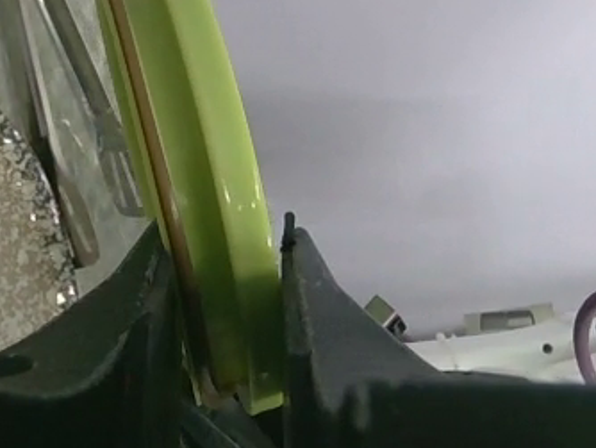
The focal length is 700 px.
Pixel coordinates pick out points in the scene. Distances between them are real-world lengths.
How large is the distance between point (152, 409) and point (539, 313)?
0.817 m

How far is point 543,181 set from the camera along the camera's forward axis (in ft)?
2.428

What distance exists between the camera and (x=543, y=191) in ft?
2.460

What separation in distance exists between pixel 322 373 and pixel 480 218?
0.734m

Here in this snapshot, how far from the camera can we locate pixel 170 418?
0.122 meters

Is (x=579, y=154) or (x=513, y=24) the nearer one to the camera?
(x=513, y=24)

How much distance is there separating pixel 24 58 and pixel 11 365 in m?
0.418

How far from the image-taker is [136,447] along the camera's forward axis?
92 mm

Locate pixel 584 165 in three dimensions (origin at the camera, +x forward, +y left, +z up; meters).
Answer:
(0.722, -0.293, 0.061)

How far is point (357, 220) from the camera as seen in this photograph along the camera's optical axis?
2.650ft

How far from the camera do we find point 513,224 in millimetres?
780

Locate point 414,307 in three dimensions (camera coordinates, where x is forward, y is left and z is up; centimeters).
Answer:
(88.5, -14.4, -10.2)

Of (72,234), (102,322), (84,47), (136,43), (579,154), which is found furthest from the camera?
(579,154)

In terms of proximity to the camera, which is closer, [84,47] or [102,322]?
[102,322]

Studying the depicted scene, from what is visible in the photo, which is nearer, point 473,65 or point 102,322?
point 102,322

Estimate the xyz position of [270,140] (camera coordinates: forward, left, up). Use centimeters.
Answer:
(76.1, 3.1, 9.2)

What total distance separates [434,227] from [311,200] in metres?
0.142

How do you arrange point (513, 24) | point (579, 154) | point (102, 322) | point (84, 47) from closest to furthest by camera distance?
point (102, 322) < point (84, 47) < point (513, 24) < point (579, 154)

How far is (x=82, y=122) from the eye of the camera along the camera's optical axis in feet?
1.634

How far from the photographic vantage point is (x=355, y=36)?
2.200ft

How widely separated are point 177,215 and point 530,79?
0.617 meters

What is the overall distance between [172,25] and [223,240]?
3.9 centimetres

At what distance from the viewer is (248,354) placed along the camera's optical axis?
12.8 cm
